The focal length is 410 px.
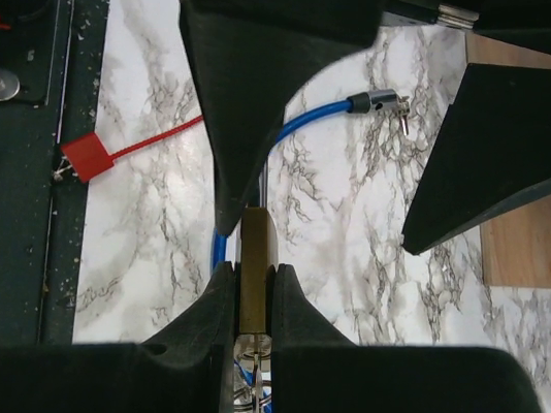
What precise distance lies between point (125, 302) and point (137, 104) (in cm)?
18.4

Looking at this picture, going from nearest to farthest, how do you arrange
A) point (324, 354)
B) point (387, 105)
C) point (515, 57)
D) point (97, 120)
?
point (324, 354) < point (97, 120) < point (387, 105) < point (515, 57)

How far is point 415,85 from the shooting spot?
530mm

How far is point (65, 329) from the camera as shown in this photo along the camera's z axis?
1.078 ft

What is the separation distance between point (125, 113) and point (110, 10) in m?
0.105

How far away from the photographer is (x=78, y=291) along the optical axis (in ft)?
1.105

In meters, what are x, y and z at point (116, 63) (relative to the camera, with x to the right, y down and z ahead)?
(-0.152, -0.136, 0.389)

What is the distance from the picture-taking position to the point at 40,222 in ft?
1.111

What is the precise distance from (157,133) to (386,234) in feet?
0.890

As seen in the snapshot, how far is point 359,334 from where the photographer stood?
16.74 inches

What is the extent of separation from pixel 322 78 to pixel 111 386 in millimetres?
478

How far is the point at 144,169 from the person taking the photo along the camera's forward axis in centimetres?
37.8

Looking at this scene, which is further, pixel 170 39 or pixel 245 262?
pixel 170 39

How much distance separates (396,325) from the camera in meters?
0.444

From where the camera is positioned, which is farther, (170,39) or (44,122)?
(170,39)

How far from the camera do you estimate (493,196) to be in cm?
13.3

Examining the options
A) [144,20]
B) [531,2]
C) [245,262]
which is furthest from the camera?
[144,20]

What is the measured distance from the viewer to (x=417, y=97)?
0.528 m

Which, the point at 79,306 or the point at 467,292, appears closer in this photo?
the point at 79,306

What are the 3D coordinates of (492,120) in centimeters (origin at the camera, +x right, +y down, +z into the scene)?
(7.4, -2.9, 13.8)

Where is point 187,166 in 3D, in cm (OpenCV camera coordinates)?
(-8.5, -3.8, 39.4)

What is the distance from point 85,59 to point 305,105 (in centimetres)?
22.8

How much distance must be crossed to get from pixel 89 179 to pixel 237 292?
0.278 metres
